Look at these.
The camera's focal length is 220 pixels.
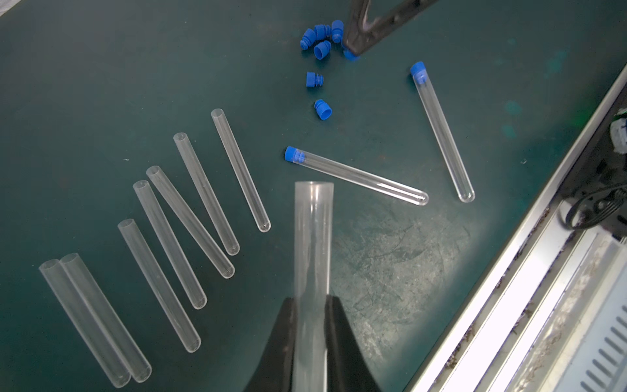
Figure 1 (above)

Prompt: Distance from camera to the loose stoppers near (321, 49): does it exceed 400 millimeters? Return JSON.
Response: {"estimate": false}

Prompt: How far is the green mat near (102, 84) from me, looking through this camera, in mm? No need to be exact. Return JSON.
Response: {"estimate_mm": 289}

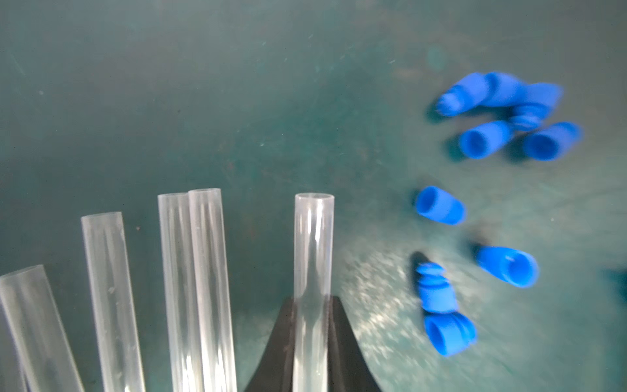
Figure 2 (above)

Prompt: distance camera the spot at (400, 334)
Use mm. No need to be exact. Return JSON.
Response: {"estimate_mm": 116}

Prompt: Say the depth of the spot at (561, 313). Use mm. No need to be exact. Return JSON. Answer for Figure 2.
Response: {"estimate_mm": 119}

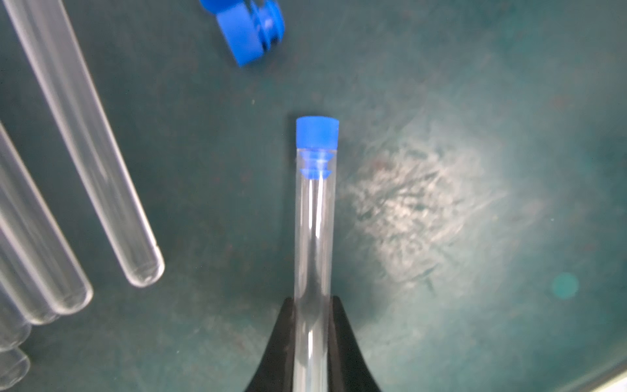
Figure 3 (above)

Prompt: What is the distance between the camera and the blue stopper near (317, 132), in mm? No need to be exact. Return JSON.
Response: {"estimate_mm": 80}

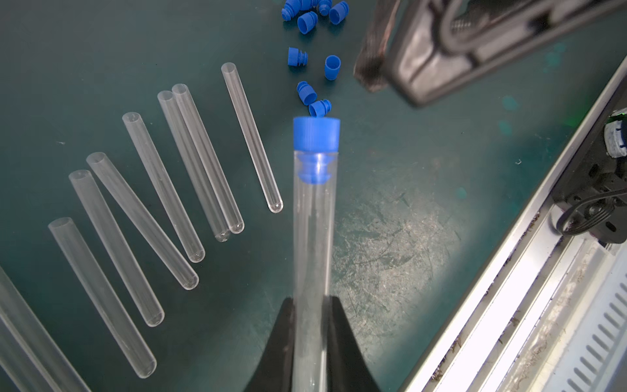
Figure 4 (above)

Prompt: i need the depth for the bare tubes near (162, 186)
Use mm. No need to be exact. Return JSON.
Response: {"estimate_mm": 207}

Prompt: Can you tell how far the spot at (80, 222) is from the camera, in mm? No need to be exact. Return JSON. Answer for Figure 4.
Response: {"estimate_mm": 200}

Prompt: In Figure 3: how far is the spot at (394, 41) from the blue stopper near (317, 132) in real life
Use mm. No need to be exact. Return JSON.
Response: {"estimate_mm": 42}

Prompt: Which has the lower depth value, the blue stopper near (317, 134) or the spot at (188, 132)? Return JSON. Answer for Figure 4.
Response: {"estimate": "blue stopper near (317, 134)"}

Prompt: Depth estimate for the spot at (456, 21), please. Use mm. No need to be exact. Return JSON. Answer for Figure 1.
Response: {"estimate_mm": 282}

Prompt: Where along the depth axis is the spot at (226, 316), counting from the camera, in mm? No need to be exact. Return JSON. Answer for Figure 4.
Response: {"estimate_mm": 191}

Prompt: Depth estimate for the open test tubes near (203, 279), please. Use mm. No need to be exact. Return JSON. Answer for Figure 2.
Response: {"estimate_mm": 113}

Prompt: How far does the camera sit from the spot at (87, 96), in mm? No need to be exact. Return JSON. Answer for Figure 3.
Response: {"estimate_mm": 87}

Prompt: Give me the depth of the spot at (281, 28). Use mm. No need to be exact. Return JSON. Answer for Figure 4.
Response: {"estimate_mm": 241}

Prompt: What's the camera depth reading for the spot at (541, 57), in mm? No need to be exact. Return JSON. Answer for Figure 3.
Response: {"estimate_mm": 79}

